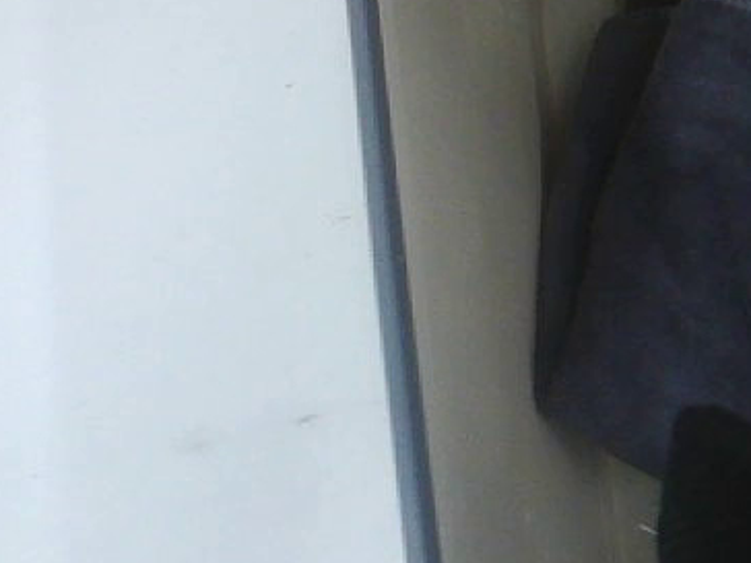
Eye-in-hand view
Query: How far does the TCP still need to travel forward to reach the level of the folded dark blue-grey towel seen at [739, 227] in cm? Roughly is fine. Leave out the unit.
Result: 22
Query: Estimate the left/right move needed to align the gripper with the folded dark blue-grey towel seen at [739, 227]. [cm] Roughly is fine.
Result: 16 to the right
